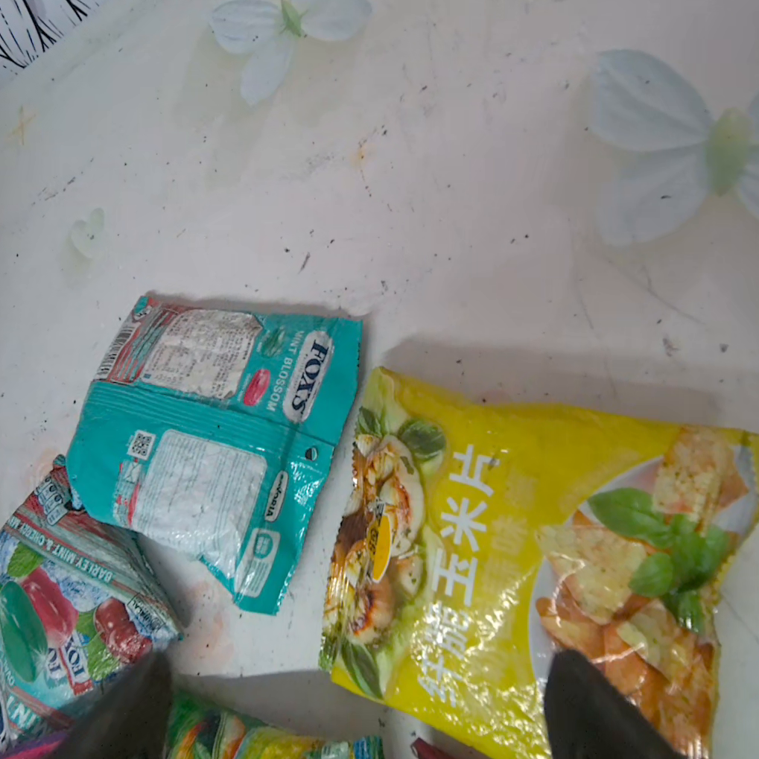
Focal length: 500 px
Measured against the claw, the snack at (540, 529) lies right.
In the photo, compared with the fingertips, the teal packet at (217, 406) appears higher.
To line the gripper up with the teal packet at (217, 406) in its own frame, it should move 7.0 centimeters left and 2.6 centimeters down.
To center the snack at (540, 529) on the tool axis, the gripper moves 6.0 centimeters right and 2.8 centimeters down.
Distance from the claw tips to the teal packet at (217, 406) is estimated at 16.3 centimeters.
